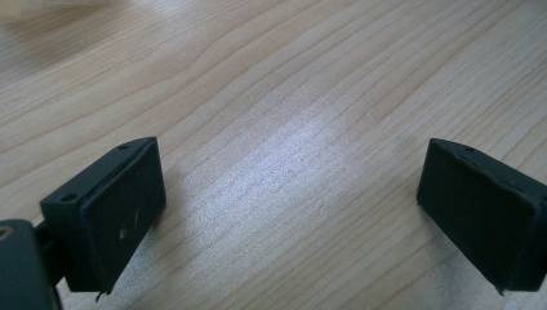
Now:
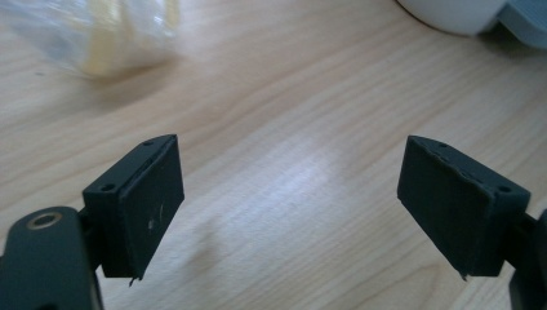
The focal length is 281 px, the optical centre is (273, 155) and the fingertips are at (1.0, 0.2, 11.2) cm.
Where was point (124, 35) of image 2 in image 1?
out of view
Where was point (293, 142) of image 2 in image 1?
[287, 89]
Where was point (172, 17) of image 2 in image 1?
out of view
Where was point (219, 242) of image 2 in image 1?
[197, 229]
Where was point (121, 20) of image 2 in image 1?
out of view
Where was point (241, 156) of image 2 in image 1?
[220, 113]
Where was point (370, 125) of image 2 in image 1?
[387, 61]
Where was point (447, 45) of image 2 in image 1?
out of view
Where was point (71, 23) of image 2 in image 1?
out of view
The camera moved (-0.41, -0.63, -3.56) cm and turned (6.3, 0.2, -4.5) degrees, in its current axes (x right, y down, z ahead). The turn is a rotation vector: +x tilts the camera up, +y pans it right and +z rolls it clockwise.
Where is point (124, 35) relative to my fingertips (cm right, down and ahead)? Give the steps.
Same point in image 1: out of view, so can't triangulate
Depth: about 14.0 cm
Right of the camera = (x - centre x) * depth / focal length = (124 - 273) * 14.0 / 281 = -7.4 cm
Down from the camera = (y - centre y) * depth / focal length = (35 - 155) * 14.0 / 281 = -6.0 cm
Offset = (right, down, depth) - fingertips = (-7.4, -6.0, 14.0) - (1.0, 0.2, 11.2) = (-8.4, -6.2, 2.8) cm
Would the fingertips close on that exact spot? no
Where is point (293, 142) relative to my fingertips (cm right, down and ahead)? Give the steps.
Same point in image 1: (287, 89)
Lens distortion: small
Corrected for the turn = (287, 89) rotated by (-6.3, -0.2, 4.5) degrees = (290, 122)
Parallax in y = 122 - 142 = -20 px
Pixels from centre = 122 - 155 = -33 px
Depth = (focal length * move down - pixels from centre * move ahead) / parallax = (281 * (-0.63) - (-33) * (-3.56)) / (-20) = (-177.03 - 117.48) / (-20) = -294.51 / (-20) = 14.7 cm
Right of the camera = (x - centre x) * depth / focal length = (293 - 273) * 14.7 / 281 = 1.0 cm
Down from the camera = (y - centre y) * depth / focal length = (142 - 155) * 14.7 / 281 = -0.7 cm
Offset = (right, down, depth) - fingertips = (1.0, -0.7, 14.7) - (1.0, 0.2, 11.2) = (0.0, -0.9, 3.5) cm
Would the fingertips close on that exact spot? no
